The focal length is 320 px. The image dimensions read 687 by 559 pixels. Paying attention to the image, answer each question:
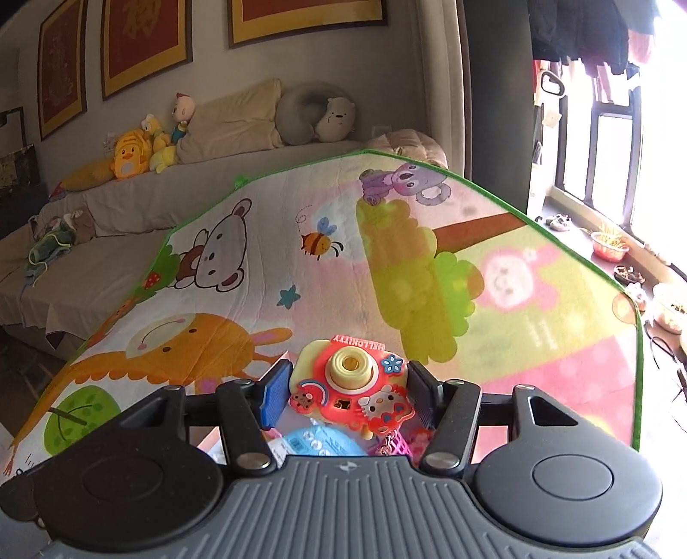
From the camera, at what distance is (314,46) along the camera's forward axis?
1044 mm

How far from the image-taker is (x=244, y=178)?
27.71 inches

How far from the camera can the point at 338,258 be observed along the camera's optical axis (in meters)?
0.498

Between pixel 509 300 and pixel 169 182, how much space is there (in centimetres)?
137.0

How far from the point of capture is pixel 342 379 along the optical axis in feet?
0.381

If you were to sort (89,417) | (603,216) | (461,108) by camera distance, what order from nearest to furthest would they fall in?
(89,417)
(461,108)
(603,216)

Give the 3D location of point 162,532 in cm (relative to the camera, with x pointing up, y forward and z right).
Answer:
(-3.8, 3.2, -2.9)

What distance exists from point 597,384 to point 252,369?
42.7 centimetres

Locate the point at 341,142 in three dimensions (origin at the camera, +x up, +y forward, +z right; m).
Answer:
(0.556, 1.126, -0.023)

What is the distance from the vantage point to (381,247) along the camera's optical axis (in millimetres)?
470

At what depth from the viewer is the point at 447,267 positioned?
419 mm

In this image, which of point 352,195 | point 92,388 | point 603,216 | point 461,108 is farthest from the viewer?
point 603,216

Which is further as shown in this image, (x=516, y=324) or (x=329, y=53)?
(x=329, y=53)

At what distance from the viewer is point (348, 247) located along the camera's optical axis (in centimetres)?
49.4

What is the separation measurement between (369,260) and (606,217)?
2.783 meters

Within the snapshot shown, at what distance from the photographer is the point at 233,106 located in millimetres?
1127

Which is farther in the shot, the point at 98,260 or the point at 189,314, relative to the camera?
the point at 98,260

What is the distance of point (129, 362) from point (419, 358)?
434mm

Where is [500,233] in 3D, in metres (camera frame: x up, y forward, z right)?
(0.077, 0.406, 0.214)

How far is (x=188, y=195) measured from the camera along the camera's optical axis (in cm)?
119.7

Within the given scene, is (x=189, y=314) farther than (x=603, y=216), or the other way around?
(x=603, y=216)

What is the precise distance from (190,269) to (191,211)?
2.165ft

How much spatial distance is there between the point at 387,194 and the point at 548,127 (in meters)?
1.182
